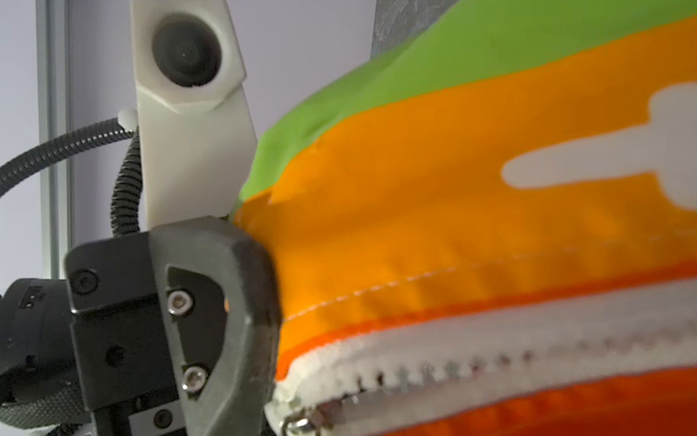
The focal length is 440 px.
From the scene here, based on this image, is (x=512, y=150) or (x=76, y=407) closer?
(x=512, y=150)

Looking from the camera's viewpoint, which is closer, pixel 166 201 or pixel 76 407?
pixel 166 201

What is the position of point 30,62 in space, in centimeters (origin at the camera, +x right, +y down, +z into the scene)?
(-37.6, -16.9, 54.9)

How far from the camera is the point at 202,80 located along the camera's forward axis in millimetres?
136

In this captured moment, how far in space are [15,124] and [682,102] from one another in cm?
67.0

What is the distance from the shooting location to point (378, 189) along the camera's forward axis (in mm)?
78

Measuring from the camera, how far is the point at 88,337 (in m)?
0.127

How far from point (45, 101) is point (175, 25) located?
0.515 m

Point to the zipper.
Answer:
(608,342)

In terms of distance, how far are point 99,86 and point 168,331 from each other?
0.564 meters

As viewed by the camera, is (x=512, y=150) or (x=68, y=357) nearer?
(x=512, y=150)

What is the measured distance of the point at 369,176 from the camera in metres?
0.080

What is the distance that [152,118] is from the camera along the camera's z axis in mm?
132

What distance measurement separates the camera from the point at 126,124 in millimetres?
137

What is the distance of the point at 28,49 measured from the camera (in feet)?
1.794

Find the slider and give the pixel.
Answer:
(299, 426)

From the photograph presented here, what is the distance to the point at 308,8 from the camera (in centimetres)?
62.0

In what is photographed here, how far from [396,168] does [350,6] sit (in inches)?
23.99

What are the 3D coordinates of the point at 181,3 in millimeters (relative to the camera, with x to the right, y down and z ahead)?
(-47, -56, 132)
